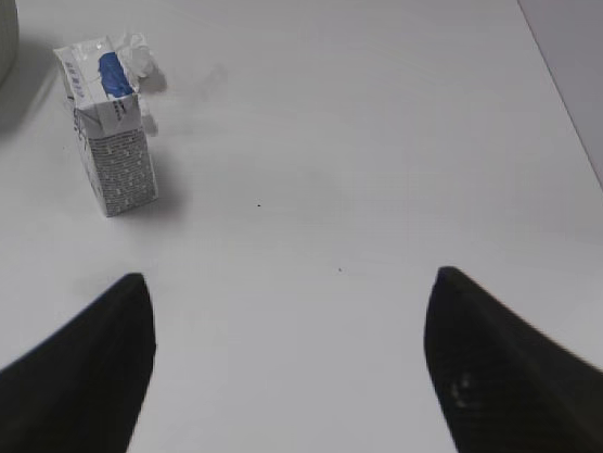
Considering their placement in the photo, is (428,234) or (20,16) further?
(20,16)

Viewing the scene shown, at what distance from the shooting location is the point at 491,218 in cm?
40.3

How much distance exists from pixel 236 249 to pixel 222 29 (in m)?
0.25

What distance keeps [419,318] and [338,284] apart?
0.06 meters

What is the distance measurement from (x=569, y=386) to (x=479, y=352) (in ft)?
0.06

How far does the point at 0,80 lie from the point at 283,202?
258 mm

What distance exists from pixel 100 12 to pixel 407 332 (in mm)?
416

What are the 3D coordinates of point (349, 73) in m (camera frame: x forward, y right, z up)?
(0.489, 0.045, 0.142)

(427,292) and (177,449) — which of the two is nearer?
(177,449)

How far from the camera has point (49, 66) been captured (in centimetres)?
46.1

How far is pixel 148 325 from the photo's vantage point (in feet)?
0.38

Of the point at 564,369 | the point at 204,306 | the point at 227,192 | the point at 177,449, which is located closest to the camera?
the point at 564,369

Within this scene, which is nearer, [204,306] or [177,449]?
[177,449]

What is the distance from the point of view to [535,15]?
54.3 cm

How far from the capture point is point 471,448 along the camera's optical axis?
0.334ft

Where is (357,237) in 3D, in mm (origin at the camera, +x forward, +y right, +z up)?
(384, 40, -8)

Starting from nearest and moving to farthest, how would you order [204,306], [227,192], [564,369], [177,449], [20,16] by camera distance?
[564,369], [177,449], [204,306], [227,192], [20,16]

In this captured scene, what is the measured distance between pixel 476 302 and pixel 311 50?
44.2 centimetres

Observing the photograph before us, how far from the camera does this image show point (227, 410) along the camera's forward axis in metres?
0.31

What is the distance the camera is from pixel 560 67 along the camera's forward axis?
0.50 m

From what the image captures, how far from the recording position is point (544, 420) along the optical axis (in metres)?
0.07

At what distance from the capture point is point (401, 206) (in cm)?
40.2

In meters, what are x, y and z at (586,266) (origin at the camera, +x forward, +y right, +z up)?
(0.383, 0.202, -0.028)
